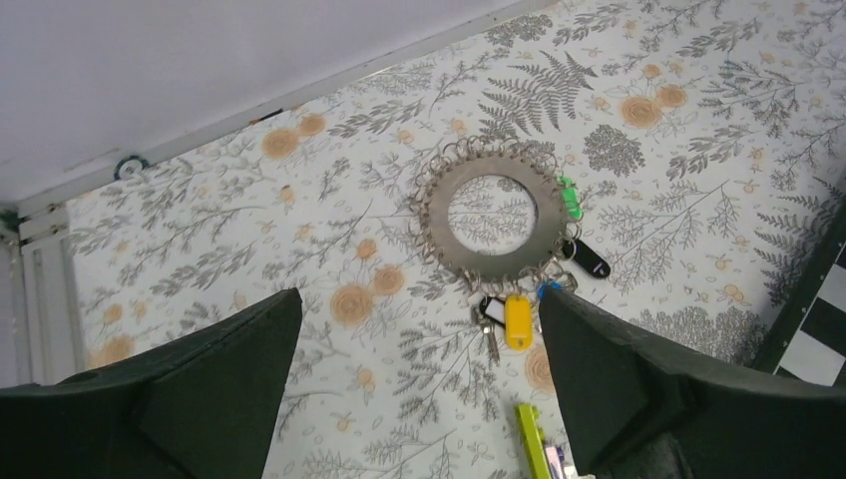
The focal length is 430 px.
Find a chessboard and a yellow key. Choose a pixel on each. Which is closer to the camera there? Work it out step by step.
Chessboard: pixel (803, 348), depth ≈ 33.5 cm
Yellow key: pixel (518, 306), depth ≈ 37.8 cm
Compare the depths: 33.5 < 37.8
Closer: chessboard
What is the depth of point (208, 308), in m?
0.404
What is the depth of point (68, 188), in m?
0.481
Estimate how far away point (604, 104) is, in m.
0.458
